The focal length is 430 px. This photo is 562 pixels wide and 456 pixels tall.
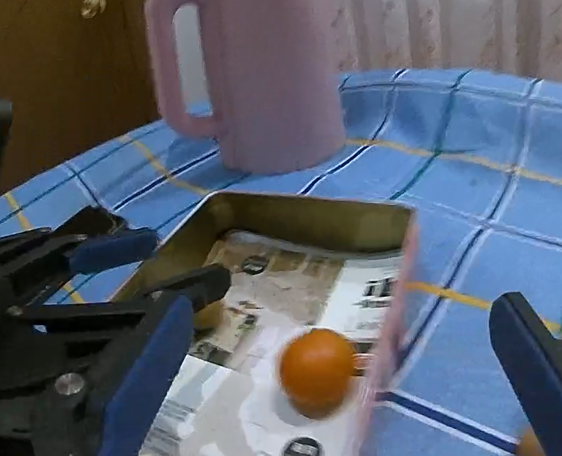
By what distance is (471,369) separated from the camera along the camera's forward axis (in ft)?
0.64

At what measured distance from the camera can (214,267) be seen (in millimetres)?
206

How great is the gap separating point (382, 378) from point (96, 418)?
14.1 cm

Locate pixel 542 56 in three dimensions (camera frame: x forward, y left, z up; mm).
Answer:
(1080, -818, 532)

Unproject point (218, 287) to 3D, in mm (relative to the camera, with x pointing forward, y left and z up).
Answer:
(207, 31, -29)

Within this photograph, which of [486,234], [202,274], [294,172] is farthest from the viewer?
[294,172]

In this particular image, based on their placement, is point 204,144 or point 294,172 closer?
point 294,172

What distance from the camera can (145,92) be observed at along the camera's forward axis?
40.82 inches

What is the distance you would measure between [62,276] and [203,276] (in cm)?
7.8

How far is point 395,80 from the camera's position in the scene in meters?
0.44

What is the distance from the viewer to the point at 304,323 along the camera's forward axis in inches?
9.74

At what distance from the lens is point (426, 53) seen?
1.06m

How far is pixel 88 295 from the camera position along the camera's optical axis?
0.30m

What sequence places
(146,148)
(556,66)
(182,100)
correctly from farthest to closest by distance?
(556,66), (146,148), (182,100)

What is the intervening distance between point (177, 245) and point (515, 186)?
266 millimetres

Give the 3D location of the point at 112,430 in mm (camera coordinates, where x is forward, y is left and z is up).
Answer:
(71, 33, -39)

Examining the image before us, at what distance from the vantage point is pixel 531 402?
0.08m

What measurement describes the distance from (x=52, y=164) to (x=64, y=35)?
0.33m

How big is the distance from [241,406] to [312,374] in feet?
0.15

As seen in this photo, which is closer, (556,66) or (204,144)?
(204,144)

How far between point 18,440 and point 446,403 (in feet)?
0.59

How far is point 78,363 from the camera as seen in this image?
12.4cm

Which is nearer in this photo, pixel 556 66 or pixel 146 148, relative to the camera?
pixel 146 148
